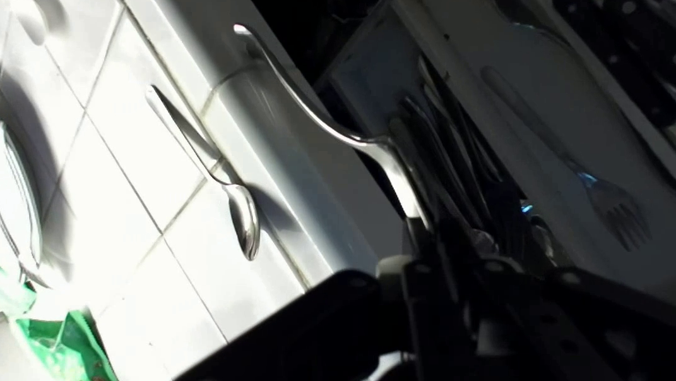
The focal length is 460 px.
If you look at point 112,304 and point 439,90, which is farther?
point 112,304

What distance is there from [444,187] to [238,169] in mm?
176

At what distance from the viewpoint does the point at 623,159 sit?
0.306 m

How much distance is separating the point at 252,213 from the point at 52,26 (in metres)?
0.229

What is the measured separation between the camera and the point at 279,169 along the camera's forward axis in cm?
24.9

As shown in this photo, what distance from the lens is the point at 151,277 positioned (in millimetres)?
366

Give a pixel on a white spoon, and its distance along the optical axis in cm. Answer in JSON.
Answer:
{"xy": [29, 19], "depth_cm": 34.8}

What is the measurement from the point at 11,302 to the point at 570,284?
0.642 metres

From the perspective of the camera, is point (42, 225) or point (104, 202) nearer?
point (104, 202)

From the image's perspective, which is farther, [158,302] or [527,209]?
[158,302]

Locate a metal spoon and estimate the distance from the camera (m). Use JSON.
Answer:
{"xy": [240, 217], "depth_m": 0.264}

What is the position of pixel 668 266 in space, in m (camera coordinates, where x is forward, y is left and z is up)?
(0.308, -0.225, -0.052)

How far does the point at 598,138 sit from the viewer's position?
31.1 centimetres

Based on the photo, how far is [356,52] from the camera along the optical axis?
0.379 meters

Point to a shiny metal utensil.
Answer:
[322,122]

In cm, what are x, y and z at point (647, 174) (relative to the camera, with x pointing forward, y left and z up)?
(30.0, -20.5, 1.0)

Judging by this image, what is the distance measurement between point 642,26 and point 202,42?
0.813 ft

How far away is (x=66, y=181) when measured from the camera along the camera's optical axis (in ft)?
1.346

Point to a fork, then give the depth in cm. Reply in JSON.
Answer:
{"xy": [616, 208], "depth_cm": 31.6}

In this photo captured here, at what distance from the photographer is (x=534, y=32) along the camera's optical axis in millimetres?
318

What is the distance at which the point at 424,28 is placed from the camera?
336 mm
